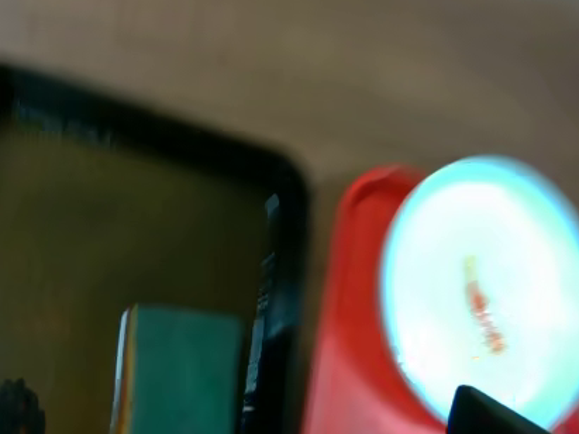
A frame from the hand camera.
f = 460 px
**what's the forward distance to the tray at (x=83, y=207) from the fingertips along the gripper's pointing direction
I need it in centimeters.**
approximately 15.2 centimeters

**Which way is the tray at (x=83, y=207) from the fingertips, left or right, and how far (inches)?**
left 3.3 inches

